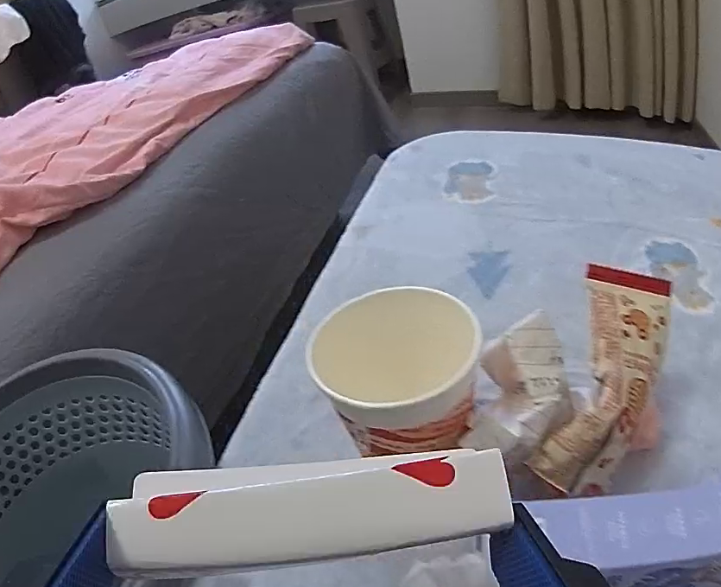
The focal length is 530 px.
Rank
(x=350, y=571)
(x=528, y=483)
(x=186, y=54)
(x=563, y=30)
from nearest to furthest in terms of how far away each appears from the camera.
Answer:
(x=350, y=571)
(x=528, y=483)
(x=186, y=54)
(x=563, y=30)

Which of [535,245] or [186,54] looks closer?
[535,245]

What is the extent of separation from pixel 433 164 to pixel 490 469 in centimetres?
45.7

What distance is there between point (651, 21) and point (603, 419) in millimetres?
1745

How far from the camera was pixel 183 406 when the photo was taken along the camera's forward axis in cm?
28.9

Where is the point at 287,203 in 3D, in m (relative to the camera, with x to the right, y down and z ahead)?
(-0.111, -0.139, 0.805)

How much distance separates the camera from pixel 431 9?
1.729m

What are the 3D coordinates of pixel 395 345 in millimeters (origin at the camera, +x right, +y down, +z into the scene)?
(16, 23, 241)

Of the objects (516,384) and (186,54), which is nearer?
(516,384)

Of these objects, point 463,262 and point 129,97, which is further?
point 129,97

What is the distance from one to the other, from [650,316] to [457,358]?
101 millimetres

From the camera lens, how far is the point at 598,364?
224mm

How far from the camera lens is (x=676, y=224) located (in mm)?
392

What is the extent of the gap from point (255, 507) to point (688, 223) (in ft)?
1.429

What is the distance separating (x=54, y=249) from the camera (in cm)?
49.3

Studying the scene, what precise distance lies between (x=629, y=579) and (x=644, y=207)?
1.137 ft

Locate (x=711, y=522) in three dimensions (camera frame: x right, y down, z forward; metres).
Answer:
(0.142, 0.082, 0.161)

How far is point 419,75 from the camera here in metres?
1.916

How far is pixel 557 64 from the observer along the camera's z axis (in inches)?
63.92

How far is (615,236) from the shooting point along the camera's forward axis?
1.276 ft

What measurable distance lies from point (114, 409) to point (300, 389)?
167 millimetres

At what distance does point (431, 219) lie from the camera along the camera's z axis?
443mm

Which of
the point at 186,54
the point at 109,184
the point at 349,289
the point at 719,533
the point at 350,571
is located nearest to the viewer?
the point at 719,533
